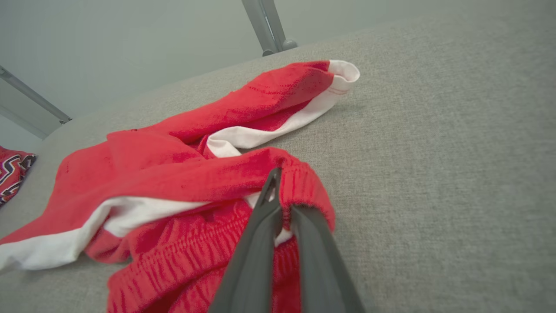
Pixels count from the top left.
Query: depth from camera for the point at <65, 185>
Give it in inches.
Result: The point at <65, 185> sits about 8.2 inches away.
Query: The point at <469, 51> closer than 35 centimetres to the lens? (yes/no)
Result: Yes
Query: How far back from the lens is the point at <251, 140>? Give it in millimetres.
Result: The point at <251, 140> sits about 166 millimetres away.
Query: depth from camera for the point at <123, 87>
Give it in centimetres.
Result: Roughly 75.8 centimetres from the viewpoint.
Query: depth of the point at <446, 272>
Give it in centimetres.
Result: Somewhere near 9.2 centimetres.
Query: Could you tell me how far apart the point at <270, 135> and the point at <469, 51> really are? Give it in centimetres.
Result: Straight line: 17.4 centimetres.
